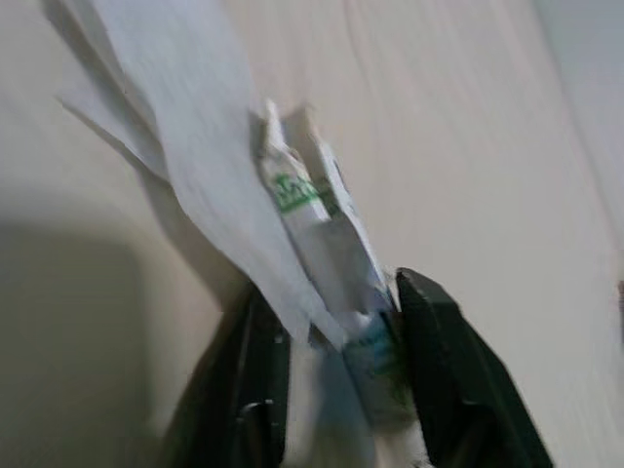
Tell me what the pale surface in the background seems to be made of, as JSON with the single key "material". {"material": "wood"}
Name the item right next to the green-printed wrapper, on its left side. a limp white tissue
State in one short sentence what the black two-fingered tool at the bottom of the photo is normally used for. It is used for gripping and picking up objects.
I want to know how far the white wrapper seen at (322,228) is from the camera. In cm, please. Number only. 9.7
Tell me the distance between the camera and the point at (302,191). In cm, please. Number only. 9.7
